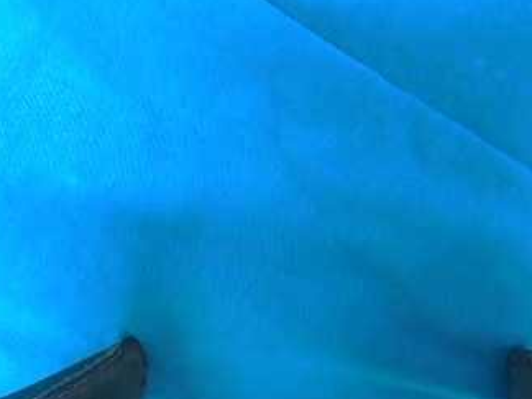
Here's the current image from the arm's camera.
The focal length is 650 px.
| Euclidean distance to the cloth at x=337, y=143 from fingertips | 0.051 m. |
